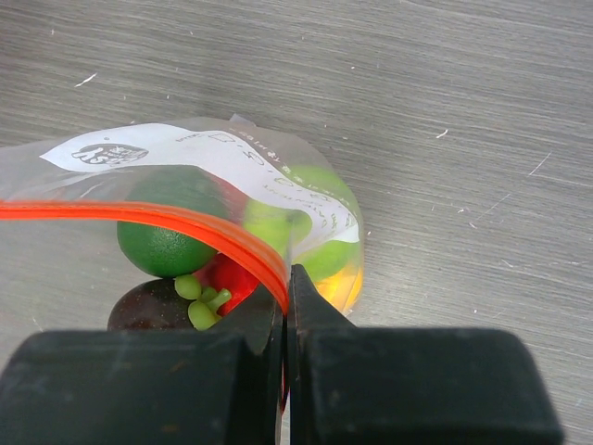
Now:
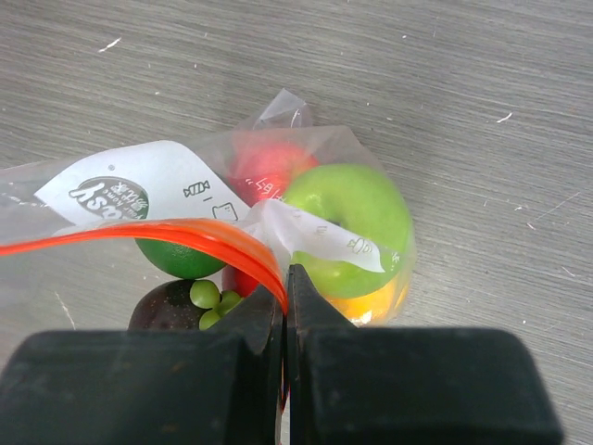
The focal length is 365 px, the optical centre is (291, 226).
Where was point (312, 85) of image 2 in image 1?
[275, 111]
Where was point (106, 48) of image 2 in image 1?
[82, 83]
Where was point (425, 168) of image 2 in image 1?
[379, 179]
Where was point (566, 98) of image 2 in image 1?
[490, 116]
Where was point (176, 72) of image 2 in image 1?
[150, 103]
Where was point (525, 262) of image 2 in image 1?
[471, 258]
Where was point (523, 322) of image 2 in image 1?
[475, 311]
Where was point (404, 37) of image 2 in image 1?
[352, 68]
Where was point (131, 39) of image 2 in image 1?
[106, 74]
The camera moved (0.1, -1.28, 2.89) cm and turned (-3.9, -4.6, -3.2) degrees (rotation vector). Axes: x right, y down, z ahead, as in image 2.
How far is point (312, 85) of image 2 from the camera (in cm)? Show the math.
Same point in image 1: (275, 111)
Lens distortion: small
With the camera's turn undone = (275, 111) rotated by (3.9, 4.6, 3.2) degrees = (312, 83)
Shift in y = 83 - 85 = -2 px, too small to triangulate
Estimated depth ~ 30.1 cm
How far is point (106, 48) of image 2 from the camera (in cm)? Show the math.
Same point in image 1: (82, 83)
Lens distortion: small
With the camera's turn undone = (82, 83) rotated by (3.9, 4.6, 3.2) degrees = (122, 49)
Shift in x = 122 - 106 = 16 px
Pixels from centre = 122 - 291 = -169 px
Depth = (focal length * move right - pixels from centre * move ahead) / shift = (365 * 0.1 - (-169) * 2.89) / 16 = (36.5 - (-488.41)) / 16 = 524.91 / 16 = 32.8 cm
